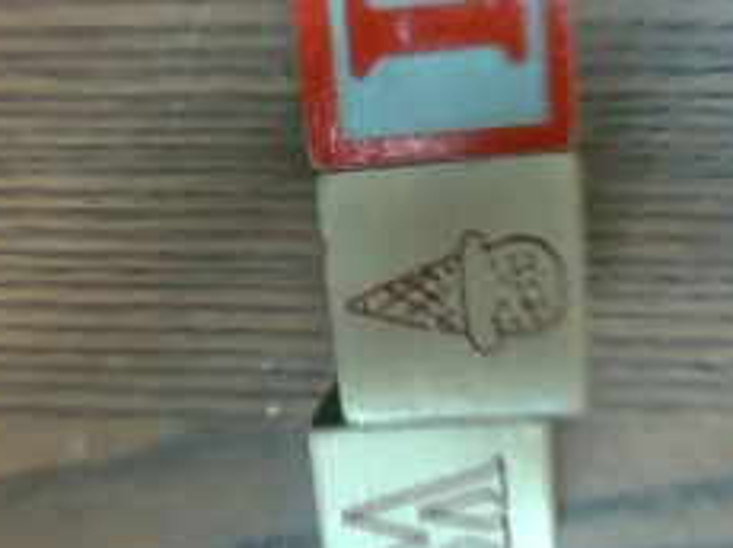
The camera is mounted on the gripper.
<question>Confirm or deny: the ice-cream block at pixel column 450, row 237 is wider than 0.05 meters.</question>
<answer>nope</answer>
